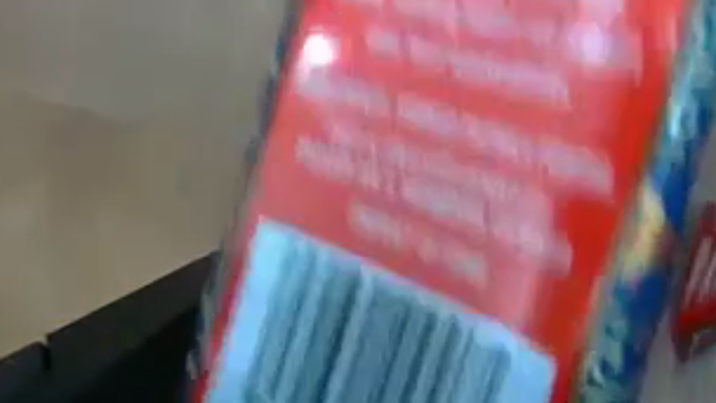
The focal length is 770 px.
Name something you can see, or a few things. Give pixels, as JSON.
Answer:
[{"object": "red food box", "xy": [549, 135]}]

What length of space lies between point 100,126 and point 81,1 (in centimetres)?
2.0

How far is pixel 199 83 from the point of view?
125 millimetres

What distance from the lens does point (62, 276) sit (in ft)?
0.433

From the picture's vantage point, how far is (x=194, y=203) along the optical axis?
0.127 meters

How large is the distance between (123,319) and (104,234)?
0.159ft

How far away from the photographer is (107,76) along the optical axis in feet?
0.415

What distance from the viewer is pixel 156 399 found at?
0.081 metres

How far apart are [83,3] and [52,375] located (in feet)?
0.238

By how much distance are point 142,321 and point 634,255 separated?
2.08 inches

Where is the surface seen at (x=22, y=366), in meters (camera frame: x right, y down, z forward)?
(-0.030, 0.015, 0.075)

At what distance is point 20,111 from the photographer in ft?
0.423

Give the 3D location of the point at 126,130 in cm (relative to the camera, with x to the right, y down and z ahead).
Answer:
(-3.6, -1.2, 12.7)

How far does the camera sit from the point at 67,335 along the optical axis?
0.265 feet

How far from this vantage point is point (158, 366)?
0.269 ft
